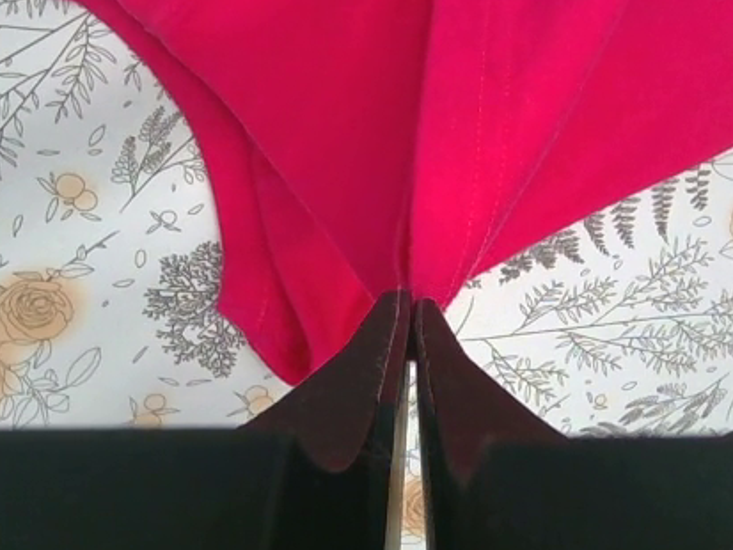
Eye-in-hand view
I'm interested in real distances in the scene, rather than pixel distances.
### How much is the distance from the spot at pixel column 504, row 148 to the spot at pixel column 487, row 382? Round it.
~15 cm

### How much is the distance from the spot at pixel column 70, row 309 to the spot at pixel column 242, row 194? Round it.
~8 cm

### How much is the distance from the spot at pixel column 6, row 6 to the spot at pixel column 476, row 194? Round it.
~17 cm

### Estimate the camera's range to the spot at pixel column 242, row 194. Round it.
~27 cm

### Estimate how far from the lens the spot at pixel column 487, row 382 is. Round it.
~10 cm

### Can you tell me whether the spot at pixel column 6, row 6 or the spot at pixel column 602, row 487 is closer to the camera?
the spot at pixel column 602, row 487

### The spot at pixel column 504, row 148 vs the spot at pixel column 70, row 309, which is nearer the lens?
the spot at pixel column 504, row 148

### How far away does the spot at pixel column 476, row 194 sit from the point where this was shot? Round it.
~23 cm

